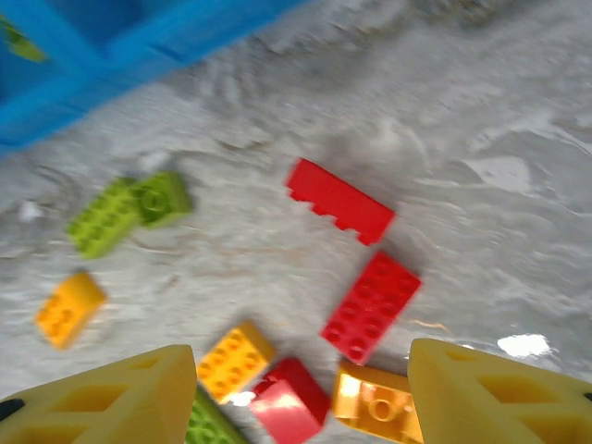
Query: If the photo were flipped upside down, which of the green brick @ 109,216 or the studs-up brick @ 385,287 would end up nearer the bottom edge?
Result: the green brick
Query: If you nudge a selection box from the green brick @ 109,216 to the studs-up brick @ 385,287 on this image using arrow keys, do you press right or left?
Result: right
Query: If pixels are streamed from the bottom row upward, does the lime green lego @ 163,199 arrive after the yellow brick @ 75,301?
Result: yes
Query: Someone behind the camera has a finger on the lime green lego @ 163,199. Should I tell them to slide it left or right to reach the studs-up brick @ 385,287?
Result: right
Query: To measure how far the lime green lego @ 163,199 is from the gripper, holding the tape's zero end at the gripper, which way would the tape run as seen from the camera, left or right?
Result: left
